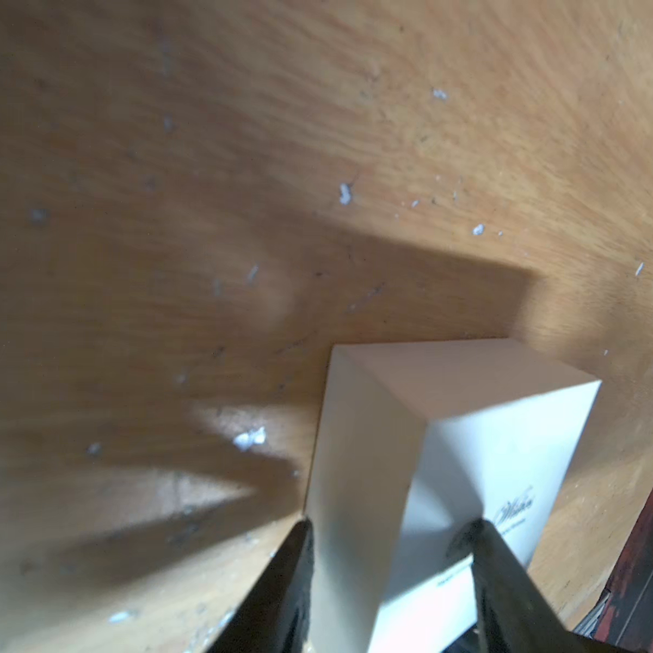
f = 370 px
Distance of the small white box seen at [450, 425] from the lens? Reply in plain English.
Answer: Depth: 7 cm.
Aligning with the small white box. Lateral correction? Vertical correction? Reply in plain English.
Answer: It needs 1 cm to the right and 4 cm up.
